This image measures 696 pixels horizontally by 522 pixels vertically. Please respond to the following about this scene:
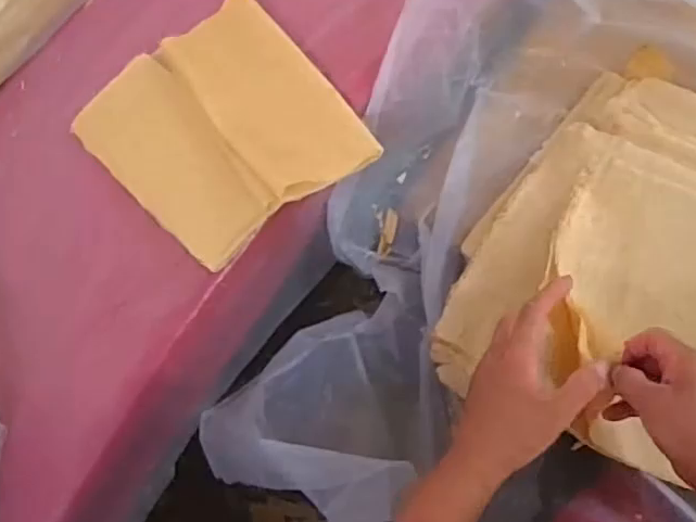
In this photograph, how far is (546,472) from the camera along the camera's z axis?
1.775 feet

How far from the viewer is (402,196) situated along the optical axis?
69.7 centimetres

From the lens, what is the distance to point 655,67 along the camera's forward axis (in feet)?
2.12

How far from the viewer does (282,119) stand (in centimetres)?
59.0

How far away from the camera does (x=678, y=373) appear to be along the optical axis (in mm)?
419

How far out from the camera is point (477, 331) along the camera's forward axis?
57.4 centimetres

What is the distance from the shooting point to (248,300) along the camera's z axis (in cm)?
62.8

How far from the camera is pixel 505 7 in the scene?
0.67 m

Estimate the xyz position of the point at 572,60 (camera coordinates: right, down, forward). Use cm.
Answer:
(25.2, -23.1, 70.5)

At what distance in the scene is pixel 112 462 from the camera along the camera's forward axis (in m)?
0.56

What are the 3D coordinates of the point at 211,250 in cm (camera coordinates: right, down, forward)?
(-11.9, -0.8, 56.9)

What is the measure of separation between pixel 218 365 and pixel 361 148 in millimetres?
251

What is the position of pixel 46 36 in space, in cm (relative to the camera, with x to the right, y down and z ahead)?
(-39.3, -26.3, 74.0)
